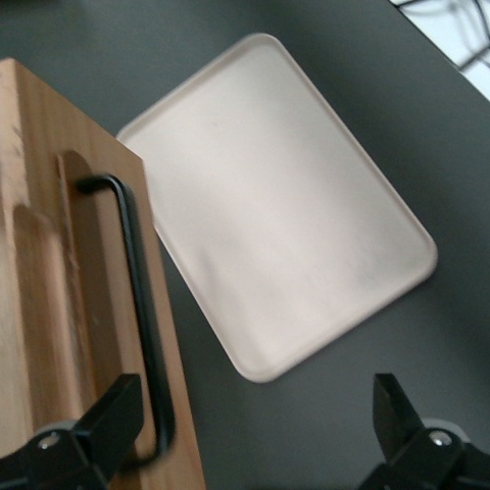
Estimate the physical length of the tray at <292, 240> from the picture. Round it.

Approximately 40 cm

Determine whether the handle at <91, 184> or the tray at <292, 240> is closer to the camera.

The handle

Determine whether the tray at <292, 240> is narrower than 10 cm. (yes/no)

No

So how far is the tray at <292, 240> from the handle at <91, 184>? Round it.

Approximately 29 cm

